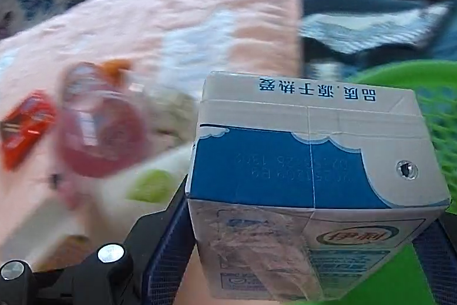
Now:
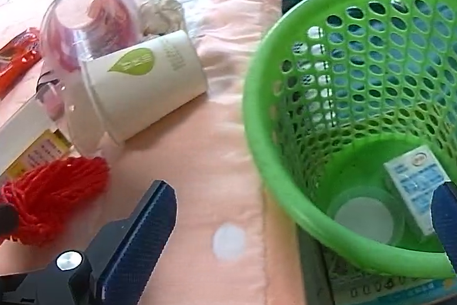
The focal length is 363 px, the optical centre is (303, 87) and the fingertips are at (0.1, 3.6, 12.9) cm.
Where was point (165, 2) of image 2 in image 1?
[177, 98]
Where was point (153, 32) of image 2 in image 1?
[166, 132]
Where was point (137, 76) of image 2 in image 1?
[154, 203]
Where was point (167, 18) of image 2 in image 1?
[180, 117]
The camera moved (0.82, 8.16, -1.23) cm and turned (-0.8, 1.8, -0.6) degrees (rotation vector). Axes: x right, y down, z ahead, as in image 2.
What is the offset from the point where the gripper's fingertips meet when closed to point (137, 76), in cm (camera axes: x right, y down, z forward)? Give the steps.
In image 1: (154, 203)
Lens distortion: too large to triangulate
Estimated depth ≈ 23.0 cm
Right of the camera ≈ -11.4 cm
Down from the camera ≈ -0.8 cm
From the fingertips = (right, down, depth) - fingertips = (-11.4, -0.8, 23.0) - (0.1, 3.6, 12.9) = (-11.5, -4.4, 10.1) cm
If I closed now, would that point be between the fingertips? no
